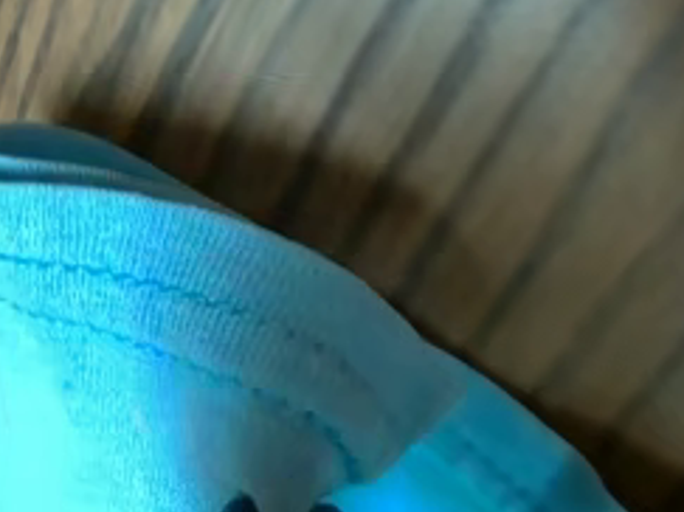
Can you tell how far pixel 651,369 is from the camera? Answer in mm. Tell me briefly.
From where the picture was taken, pixel 651,369 is about 109 millimetres away.

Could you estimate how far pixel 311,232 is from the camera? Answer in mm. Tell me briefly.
Measured from the camera, pixel 311,232 is 115 millimetres away.

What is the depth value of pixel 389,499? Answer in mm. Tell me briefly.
The distance from the camera to pixel 389,499 is 118 millimetres.

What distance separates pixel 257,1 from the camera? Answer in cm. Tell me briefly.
Along the camera's viewing axis, pixel 257,1 is 10.5 centimetres out.

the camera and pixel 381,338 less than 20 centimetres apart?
yes

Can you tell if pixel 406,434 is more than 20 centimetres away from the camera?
no

